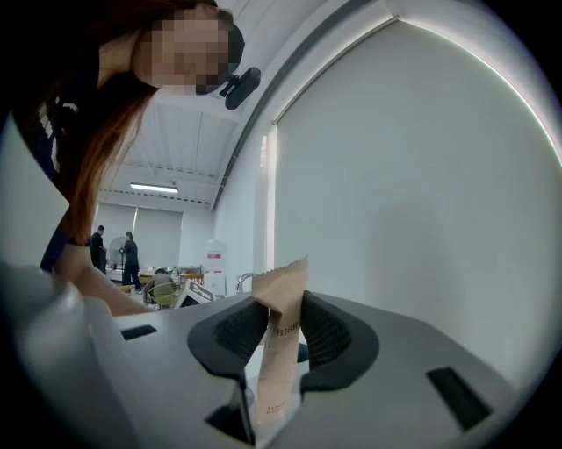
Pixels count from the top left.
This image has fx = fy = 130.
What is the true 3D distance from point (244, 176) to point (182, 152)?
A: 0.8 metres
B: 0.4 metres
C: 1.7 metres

C: 1.7 metres

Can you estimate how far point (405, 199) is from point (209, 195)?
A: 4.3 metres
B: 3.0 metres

A: 4.3 metres

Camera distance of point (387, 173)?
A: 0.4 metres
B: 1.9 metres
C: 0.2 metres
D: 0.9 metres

A: 0.4 metres

